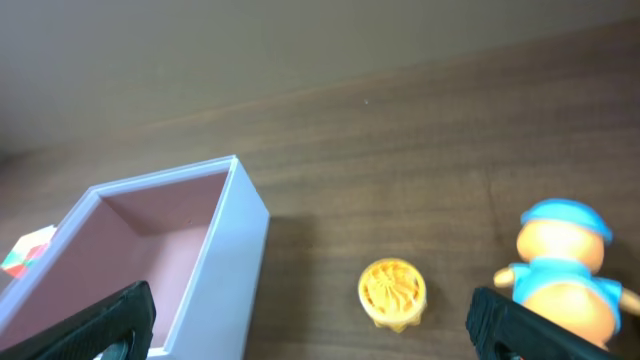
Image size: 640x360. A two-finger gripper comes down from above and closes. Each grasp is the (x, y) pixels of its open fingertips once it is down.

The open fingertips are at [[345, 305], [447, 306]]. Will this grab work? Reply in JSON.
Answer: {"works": true}

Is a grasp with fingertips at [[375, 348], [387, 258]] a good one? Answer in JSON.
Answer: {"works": true}

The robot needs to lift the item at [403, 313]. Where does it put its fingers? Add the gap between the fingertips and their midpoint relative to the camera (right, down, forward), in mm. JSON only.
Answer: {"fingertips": [[350, 309], [439, 291]], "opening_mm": 72, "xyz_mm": [63, 99, 262]}

